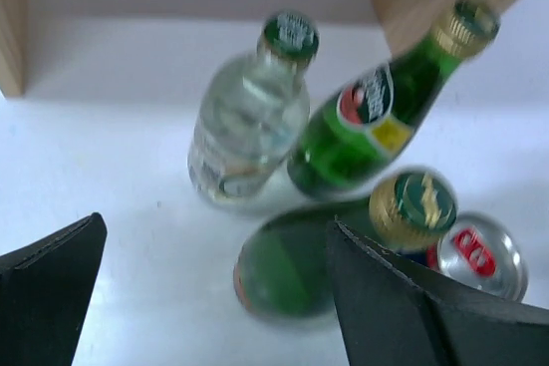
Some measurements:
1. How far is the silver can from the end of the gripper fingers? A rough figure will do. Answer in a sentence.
The gap is 14 centimeters.
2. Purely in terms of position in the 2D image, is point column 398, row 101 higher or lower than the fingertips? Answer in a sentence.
Point column 398, row 101 is higher in the 2D image.
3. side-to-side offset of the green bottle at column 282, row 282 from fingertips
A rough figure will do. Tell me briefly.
About 3 centimeters right.
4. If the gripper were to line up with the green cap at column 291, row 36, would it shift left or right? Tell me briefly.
Hmm, right.
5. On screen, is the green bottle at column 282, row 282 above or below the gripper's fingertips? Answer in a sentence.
In the image, the green bottle at column 282, row 282 is below the gripper's fingertips.
